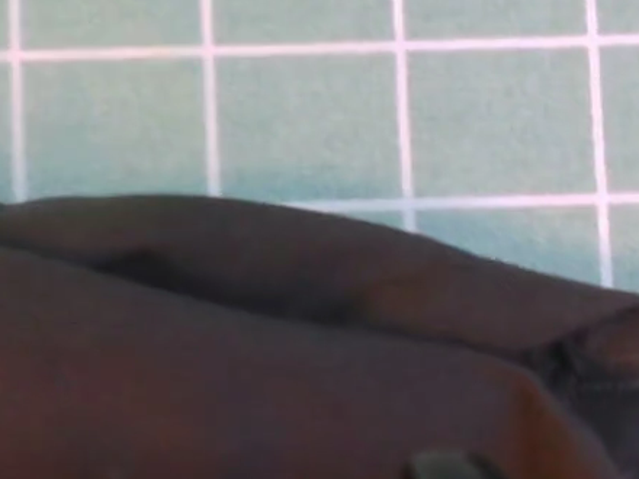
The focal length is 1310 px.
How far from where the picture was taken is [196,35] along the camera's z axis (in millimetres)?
318

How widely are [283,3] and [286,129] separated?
1.22 inches

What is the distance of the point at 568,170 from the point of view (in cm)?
33.0

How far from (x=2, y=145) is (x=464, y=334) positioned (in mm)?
118

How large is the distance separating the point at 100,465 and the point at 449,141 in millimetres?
115

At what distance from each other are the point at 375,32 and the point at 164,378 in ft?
0.329

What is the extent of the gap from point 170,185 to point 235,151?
0.059 ft

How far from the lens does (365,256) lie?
12.34 inches

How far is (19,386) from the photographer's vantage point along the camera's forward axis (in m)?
0.285

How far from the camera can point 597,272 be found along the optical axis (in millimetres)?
330

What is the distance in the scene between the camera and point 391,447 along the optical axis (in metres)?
0.300

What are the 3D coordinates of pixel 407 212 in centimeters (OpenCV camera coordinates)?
(2.1, -0.7, 32.4)

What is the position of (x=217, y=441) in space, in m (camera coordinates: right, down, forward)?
(-0.023, 0.045, 0.291)

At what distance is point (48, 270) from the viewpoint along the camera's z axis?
0.974 feet

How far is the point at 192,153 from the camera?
316mm

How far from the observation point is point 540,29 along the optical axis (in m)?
0.331

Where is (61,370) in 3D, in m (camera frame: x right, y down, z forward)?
(-0.057, 0.029, 0.287)

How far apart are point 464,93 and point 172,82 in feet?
0.234
